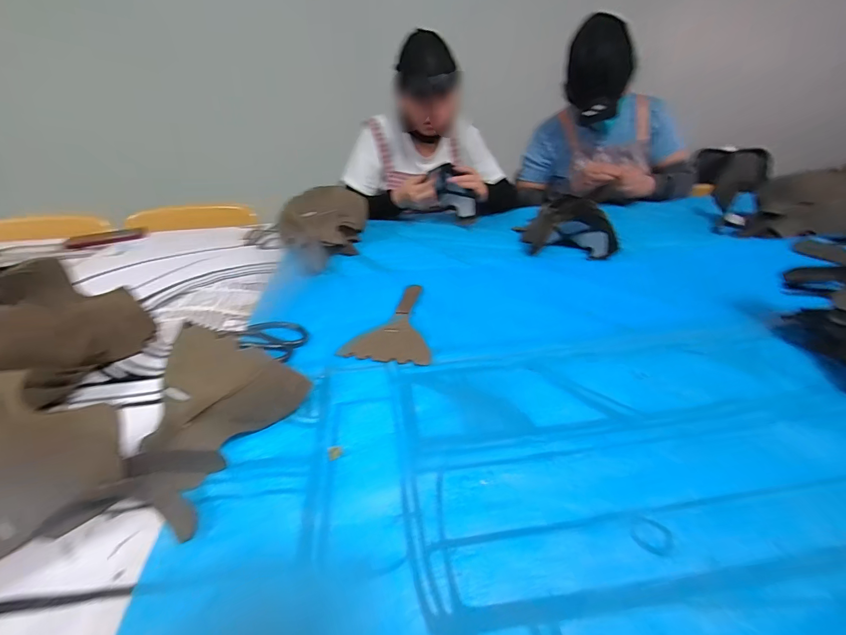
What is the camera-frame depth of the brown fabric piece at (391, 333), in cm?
54.9
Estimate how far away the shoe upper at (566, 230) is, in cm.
68.5
